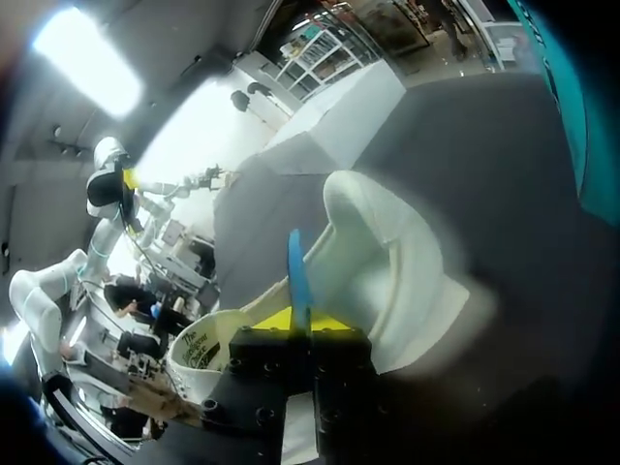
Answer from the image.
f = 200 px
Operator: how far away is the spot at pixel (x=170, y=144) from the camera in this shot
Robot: Estimated at 3.35 m.
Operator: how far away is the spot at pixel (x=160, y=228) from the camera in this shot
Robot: Estimated at 1.42 m.
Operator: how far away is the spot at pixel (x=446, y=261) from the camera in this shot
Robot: Estimated at 0.14 m.
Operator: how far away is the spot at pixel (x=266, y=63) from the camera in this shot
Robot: Estimated at 3.70 m.
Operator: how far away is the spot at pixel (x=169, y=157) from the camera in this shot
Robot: Estimated at 3.40 m.
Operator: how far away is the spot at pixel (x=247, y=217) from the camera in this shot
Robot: Estimated at 0.66 m.
